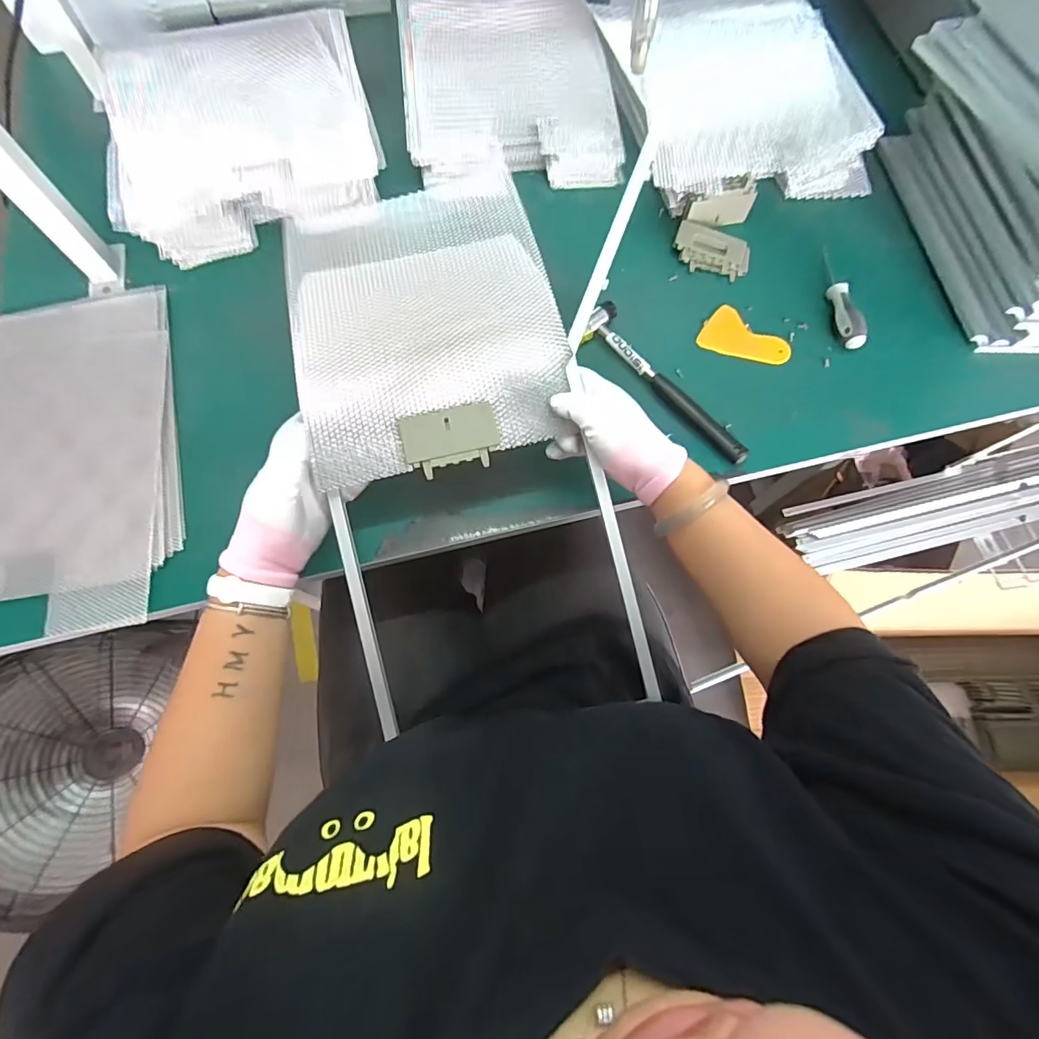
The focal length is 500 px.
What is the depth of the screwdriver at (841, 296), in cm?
60.7
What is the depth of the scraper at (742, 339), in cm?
59.9
